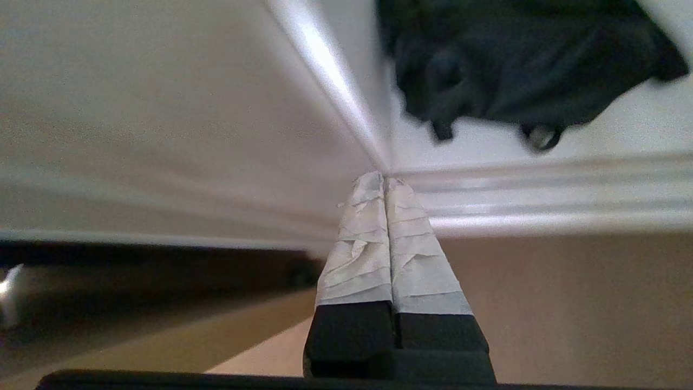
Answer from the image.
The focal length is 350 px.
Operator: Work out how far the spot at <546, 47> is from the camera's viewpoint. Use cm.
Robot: 43.5
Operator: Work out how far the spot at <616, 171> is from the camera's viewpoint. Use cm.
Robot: 50.1
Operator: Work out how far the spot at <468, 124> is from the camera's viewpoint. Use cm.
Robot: 55.8
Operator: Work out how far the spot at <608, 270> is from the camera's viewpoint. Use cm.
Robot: 54.0
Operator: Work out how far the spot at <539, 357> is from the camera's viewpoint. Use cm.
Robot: 54.1
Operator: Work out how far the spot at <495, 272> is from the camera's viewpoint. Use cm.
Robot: 57.8
